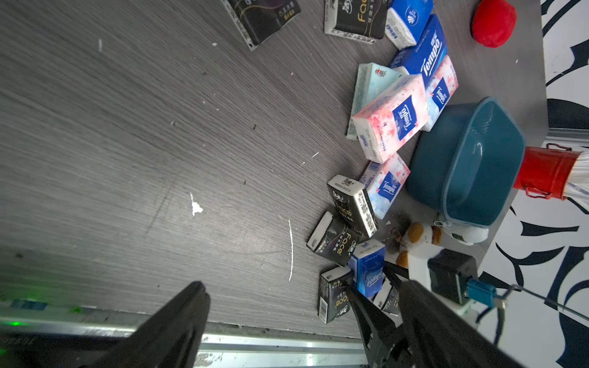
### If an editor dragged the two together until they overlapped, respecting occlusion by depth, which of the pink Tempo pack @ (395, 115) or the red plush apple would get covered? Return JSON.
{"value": "the red plush apple"}

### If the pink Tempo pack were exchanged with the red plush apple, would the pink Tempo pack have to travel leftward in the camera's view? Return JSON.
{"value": "no"}

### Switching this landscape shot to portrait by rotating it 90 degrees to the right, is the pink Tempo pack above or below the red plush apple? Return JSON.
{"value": "above"}

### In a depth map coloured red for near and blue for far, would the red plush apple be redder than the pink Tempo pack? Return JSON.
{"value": "no"}

